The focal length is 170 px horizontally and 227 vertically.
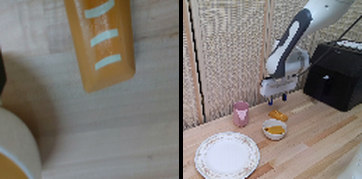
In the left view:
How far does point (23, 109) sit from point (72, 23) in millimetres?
88

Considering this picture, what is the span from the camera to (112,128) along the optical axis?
0.186m

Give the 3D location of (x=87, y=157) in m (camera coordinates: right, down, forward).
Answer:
(-0.003, 0.060, 0.202)

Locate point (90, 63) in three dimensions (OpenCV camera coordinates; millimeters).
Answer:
(0, -15, 133)

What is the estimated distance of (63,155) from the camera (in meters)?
0.201

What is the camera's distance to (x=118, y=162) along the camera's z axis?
0.678ft

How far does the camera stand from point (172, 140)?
0.194 metres

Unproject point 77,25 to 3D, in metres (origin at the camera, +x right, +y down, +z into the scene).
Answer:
(-0.009, -0.034, 0.125)

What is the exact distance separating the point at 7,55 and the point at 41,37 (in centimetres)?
3.3

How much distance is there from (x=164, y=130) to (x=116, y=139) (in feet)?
0.168

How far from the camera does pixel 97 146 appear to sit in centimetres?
19.6

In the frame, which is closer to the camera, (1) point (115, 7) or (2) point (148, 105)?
(1) point (115, 7)

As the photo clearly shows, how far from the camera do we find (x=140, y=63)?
0.157 m

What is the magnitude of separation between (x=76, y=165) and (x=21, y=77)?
101mm

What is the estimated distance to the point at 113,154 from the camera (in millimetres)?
201

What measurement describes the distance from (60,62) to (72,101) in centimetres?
3.3

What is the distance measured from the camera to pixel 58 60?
155 millimetres

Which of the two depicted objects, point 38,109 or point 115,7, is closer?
point 115,7

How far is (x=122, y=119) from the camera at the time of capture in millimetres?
181

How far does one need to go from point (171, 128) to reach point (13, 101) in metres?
0.164

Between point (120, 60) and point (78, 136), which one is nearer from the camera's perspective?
point (120, 60)
